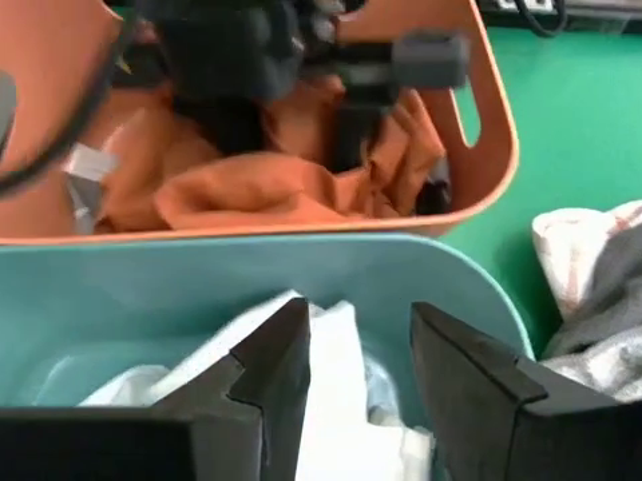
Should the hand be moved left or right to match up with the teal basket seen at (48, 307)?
left
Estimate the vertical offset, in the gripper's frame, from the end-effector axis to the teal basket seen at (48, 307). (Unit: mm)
down by 56 millimetres
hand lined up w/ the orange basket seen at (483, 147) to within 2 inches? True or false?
false
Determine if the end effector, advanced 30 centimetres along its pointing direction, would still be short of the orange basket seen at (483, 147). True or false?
false
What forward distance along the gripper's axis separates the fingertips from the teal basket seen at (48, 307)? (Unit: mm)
103 millimetres
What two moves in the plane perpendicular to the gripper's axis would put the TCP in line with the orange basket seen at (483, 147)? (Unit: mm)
right by 73 millimetres and up by 23 millimetres
